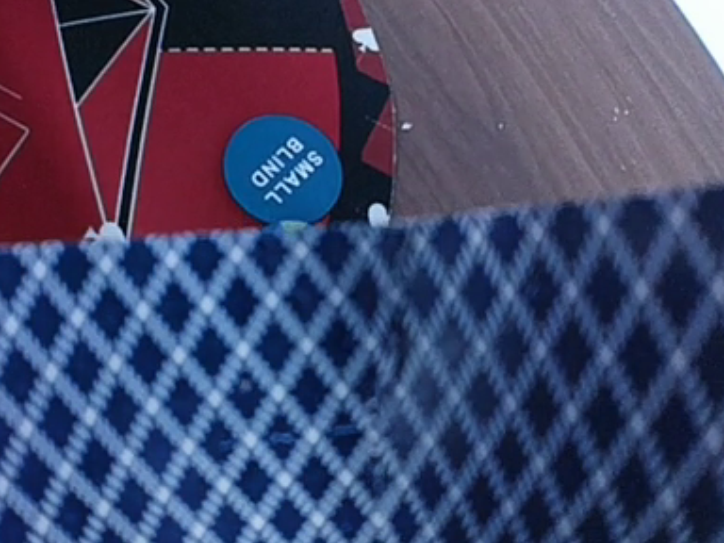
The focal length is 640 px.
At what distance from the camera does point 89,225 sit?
22.0 cm

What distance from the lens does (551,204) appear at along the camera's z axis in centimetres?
30.8

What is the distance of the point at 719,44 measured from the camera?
1.349ft

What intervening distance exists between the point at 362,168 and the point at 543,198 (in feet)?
0.321

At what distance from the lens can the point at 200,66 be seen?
25.3cm

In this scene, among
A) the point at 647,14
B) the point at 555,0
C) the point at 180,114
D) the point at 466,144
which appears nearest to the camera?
the point at 180,114

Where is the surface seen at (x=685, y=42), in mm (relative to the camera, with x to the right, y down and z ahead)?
(235, -165, 405)

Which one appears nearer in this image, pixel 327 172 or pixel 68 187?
pixel 68 187

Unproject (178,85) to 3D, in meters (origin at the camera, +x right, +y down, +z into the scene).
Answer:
(-0.074, -0.076, 0.247)

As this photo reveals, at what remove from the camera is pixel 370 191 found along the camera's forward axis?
26.7 cm

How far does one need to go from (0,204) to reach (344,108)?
14.7cm

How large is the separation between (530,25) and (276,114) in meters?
0.172

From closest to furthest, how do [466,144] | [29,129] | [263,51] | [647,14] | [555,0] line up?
[29,129] → [263,51] → [466,144] → [555,0] → [647,14]

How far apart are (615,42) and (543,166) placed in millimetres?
128

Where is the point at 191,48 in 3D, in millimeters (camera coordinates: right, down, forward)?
(-71, -95, 254)

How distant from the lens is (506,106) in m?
0.314

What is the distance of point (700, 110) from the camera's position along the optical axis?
38.7 cm

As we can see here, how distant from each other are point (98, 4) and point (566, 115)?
0.241m

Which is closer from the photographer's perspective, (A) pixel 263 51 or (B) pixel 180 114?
(B) pixel 180 114

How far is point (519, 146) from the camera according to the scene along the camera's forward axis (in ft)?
1.018

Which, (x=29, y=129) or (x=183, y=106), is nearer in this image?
(x=29, y=129)

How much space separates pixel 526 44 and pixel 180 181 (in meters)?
0.209

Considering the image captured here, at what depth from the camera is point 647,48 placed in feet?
1.253
